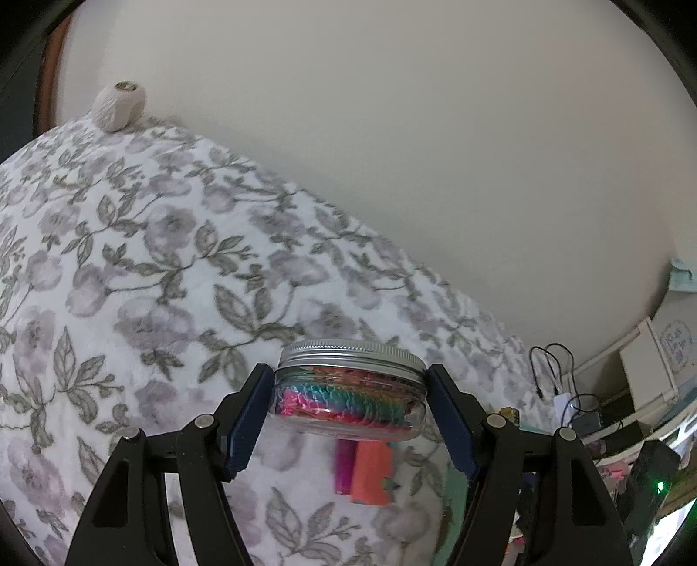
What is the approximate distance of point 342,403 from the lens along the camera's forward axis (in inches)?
3.52

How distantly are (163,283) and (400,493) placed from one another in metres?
0.296

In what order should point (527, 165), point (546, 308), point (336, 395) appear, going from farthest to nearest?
point (546, 308), point (527, 165), point (336, 395)

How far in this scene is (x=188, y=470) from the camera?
48 millimetres

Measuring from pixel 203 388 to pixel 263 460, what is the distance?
73 mm

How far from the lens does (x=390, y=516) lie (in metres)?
0.180

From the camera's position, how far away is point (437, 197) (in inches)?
14.90

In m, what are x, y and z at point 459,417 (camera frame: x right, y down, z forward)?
(0.036, 0.037, 0.073)

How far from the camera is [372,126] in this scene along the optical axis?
33.5 centimetres

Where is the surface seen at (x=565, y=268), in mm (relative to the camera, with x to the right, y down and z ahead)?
(412, -57, 379)

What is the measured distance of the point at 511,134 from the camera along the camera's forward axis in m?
0.279

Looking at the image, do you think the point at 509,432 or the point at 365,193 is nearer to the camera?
the point at 509,432

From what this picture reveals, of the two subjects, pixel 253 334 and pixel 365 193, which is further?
pixel 365 193

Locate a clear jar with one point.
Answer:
(351, 394)

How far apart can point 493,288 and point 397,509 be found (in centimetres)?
40.9

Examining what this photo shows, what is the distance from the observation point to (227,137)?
388 millimetres

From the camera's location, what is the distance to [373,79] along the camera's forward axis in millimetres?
288

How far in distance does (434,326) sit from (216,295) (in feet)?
0.884
